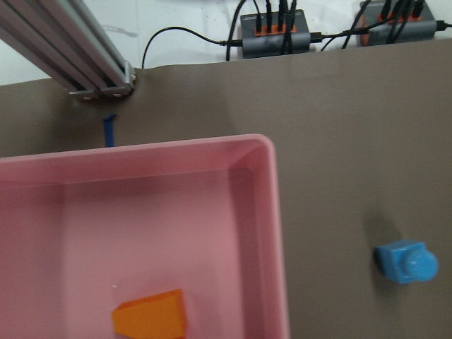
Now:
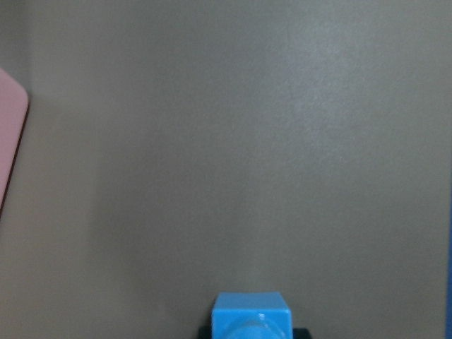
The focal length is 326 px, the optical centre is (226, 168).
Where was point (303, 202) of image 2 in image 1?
[410, 191]
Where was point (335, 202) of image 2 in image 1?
[426, 187]
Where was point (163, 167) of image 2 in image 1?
[335, 190]
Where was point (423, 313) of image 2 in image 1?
out of view
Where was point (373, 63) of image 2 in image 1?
[426, 111]
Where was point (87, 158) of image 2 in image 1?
[294, 194]
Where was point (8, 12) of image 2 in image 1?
[219, 123]
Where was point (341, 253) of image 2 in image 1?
[435, 212]
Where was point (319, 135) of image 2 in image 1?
[409, 155]
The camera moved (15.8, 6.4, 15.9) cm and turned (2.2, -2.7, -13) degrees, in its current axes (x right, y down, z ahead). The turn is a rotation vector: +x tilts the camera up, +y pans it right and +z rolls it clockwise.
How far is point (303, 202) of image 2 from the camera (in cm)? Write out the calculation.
Match in image 1: (410, 191)
Lens distortion: small
Without the rotation = (410, 191) rotated by (-2.2, 2.7, 13) degrees = (420, 248)
Disparity in x = 420 - 303 = 117 px
Pixels from centre = 420 - 226 = 194 px
Depth = (focal length * move right - pixels from centre * move ahead) / disparity = (326 * 15.8 - 194 * 15.9) / 117 = (5150.8 - 3084.6) / 117 = 2066.2 / 117 = 17.7 cm
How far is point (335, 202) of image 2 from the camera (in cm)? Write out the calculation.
Match in image 1: (426, 187)
Lens distortion: small
Without the rotation = (426, 187) rotated by (-2.2, 2.7, 13) degrees = (438, 248)
Disparity in x = 438 - 335 = 103 px
Pixels from centre = 438 - 226 = 212 px
Depth = (focal length * move right - pixels from centre * move ahead) / disparity = (326 * 15.8 - 212 * 15.9) / 103 = (5150.8 - 3370.8) / 103 = 1780 / 103 = 17.3 cm
